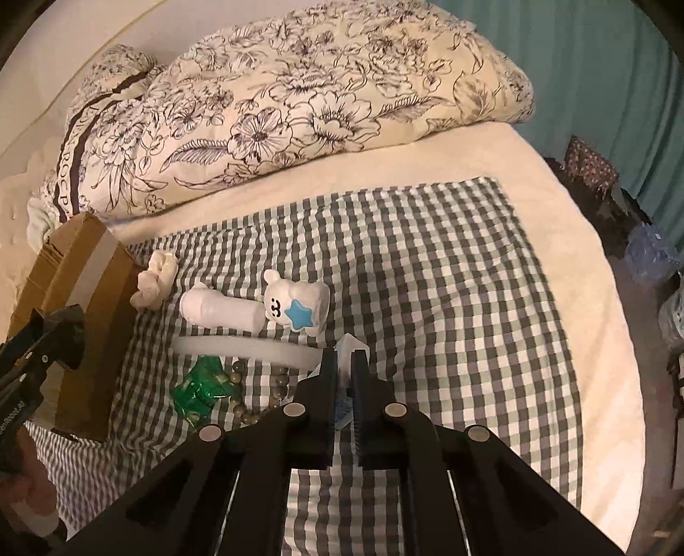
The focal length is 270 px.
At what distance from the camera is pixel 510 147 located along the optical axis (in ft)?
1.185

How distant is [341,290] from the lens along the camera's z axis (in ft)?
0.882

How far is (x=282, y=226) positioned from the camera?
1.087 ft

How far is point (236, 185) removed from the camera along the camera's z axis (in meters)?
0.427

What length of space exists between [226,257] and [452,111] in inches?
16.34

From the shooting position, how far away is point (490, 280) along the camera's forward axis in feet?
0.759

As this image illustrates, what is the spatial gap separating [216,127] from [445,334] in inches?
16.90

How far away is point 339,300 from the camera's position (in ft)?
0.870

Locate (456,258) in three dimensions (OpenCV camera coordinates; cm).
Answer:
(11.4, -2.0, 25.6)

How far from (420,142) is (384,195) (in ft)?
0.535

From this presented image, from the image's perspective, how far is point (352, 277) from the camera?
272mm

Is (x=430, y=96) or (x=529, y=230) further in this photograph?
(x=430, y=96)

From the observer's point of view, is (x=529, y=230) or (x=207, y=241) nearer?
(x=529, y=230)

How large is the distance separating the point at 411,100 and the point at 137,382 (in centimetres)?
56.1

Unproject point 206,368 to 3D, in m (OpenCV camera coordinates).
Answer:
(-0.137, 0.090, 0.240)

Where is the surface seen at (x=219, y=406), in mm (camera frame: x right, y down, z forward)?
(-122, 126, 228)

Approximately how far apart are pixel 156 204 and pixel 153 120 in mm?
164

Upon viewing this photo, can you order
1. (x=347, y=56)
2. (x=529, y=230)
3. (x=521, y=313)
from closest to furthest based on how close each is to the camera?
1. (x=521, y=313)
2. (x=529, y=230)
3. (x=347, y=56)

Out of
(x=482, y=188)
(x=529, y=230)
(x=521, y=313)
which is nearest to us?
(x=521, y=313)

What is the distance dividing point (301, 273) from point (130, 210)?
0.409 meters

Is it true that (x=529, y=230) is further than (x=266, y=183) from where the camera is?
No

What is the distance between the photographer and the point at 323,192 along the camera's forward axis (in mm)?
363

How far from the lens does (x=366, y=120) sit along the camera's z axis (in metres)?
0.362
